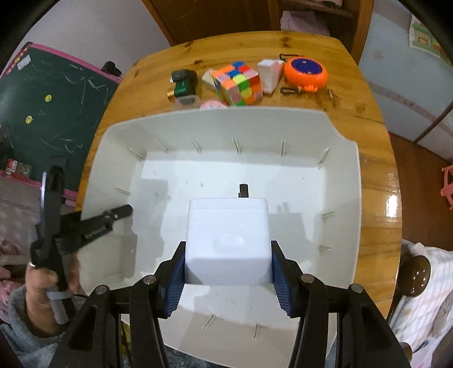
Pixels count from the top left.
Does dragging the orange round tape measure rightward take it away from the middle of the image?
Answer: yes
To keep a tool well away from the white cube-shaped charger, on which side of the orange round tape measure should it wait, left or right in the image?
Answer: right
Starting at the camera, which would the arm touch after the shorter straight move, the colourful puzzle cube at 237,83 or the white cube-shaped charger?
Answer: the white cube-shaped charger
Rotate the picture 90 degrees clockwise: which edge, top or bottom, is the large white plastic bin at 93,169 now closer to?
Answer: top
